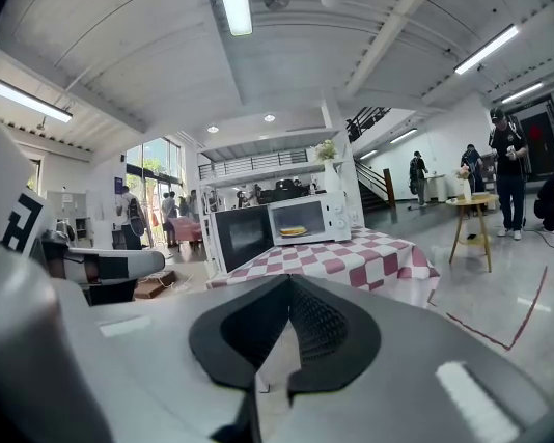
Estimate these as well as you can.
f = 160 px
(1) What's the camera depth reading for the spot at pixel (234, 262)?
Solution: 0.63m.
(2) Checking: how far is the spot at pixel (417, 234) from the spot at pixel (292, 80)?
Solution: 3.29m.
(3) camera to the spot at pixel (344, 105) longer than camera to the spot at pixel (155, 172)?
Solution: No.
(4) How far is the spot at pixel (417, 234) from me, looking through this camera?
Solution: 2.05m.
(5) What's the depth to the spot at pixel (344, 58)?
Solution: 1.38m.
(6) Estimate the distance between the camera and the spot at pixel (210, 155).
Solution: 1.97m.
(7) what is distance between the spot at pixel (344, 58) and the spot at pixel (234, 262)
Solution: 2.78m.
